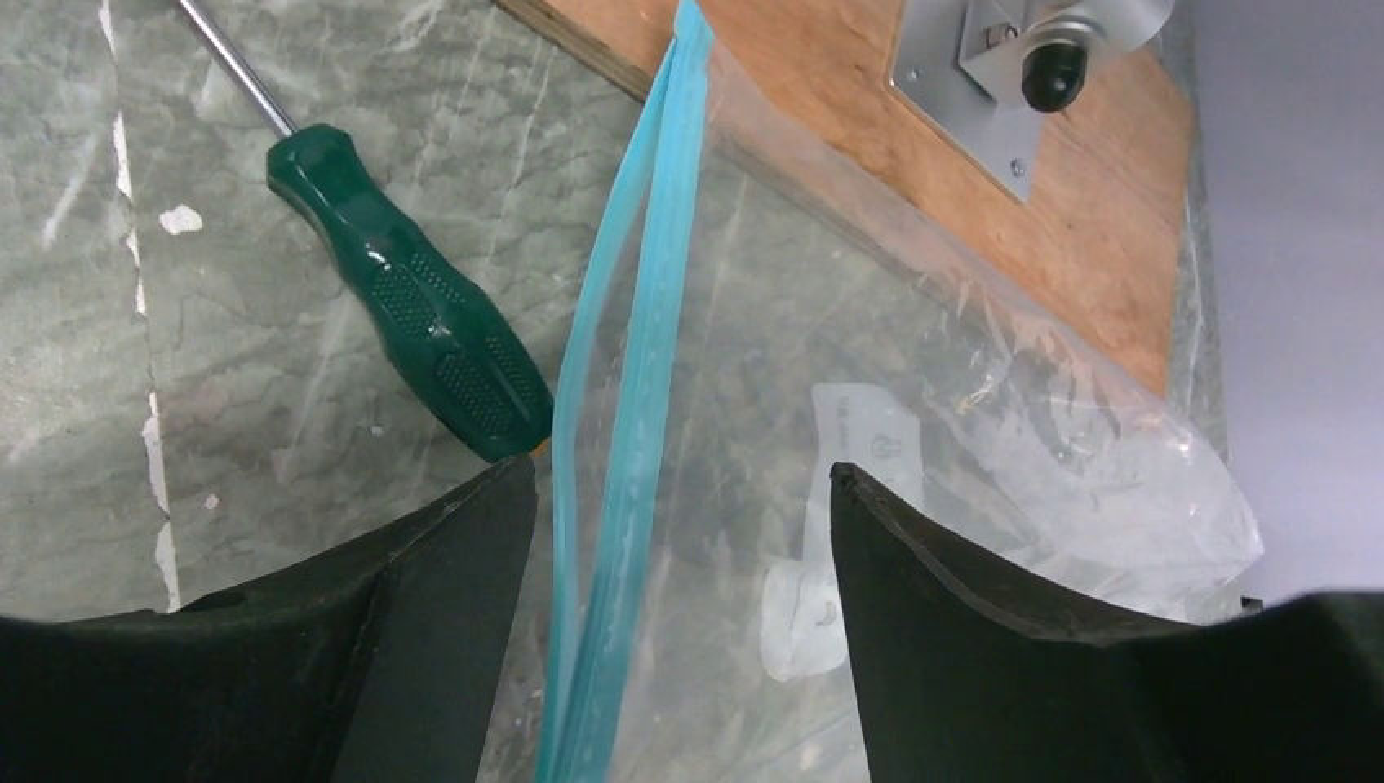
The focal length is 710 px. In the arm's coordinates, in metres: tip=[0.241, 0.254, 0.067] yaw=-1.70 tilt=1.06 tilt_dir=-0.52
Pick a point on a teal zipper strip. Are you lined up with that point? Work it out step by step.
Teal zipper strip: at (642, 408)
Where the gripper would land, going straight down: (650, 474)
Offset right in the picture ≈ -0.002 m
Offset up in the picture ≈ 0.014 m
Picture right, in the arm's axes = (cos(yaw), sin(yaw)) = (cos(-1.70), sin(-1.70)) = (-0.129, -0.992)
Picture up, in the arm's axes = (-sin(yaw), cos(yaw)) = (0.992, -0.129)
Move = offset right × picture right + offset up × picture up = -0.002 × (-0.129, -0.992) + 0.014 × (0.992, -0.129) = (0.014, 0.000) m
New position = tip + move = (0.241, 0.254) + (0.014, 0.000) = (0.255, 0.254) m
Distance to move = √(0.014² + 0.000²) = 0.014 m
Lined up (within 0.02 m)? 0.014 < 0.02, so yes
